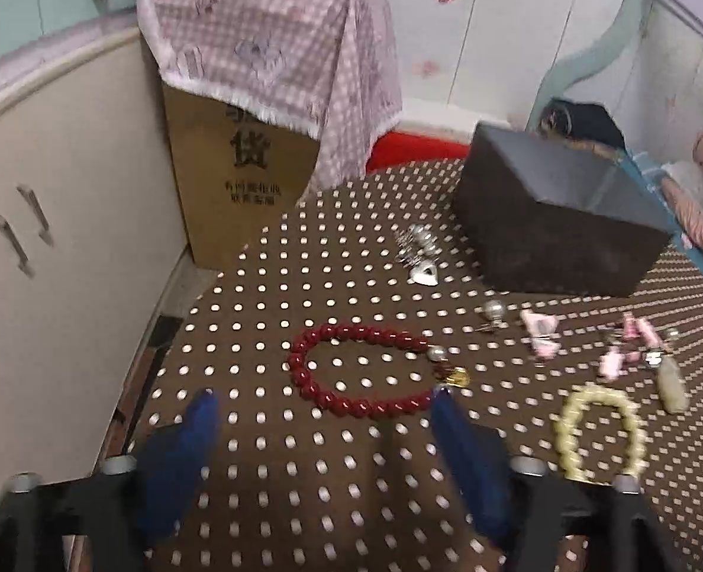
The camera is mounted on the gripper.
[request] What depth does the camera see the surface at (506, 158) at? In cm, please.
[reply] 18.9
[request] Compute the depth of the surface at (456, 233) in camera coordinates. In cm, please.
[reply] 24.4
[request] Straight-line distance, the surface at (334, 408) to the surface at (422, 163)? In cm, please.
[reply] 23.3
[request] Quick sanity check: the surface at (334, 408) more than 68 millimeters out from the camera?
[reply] yes
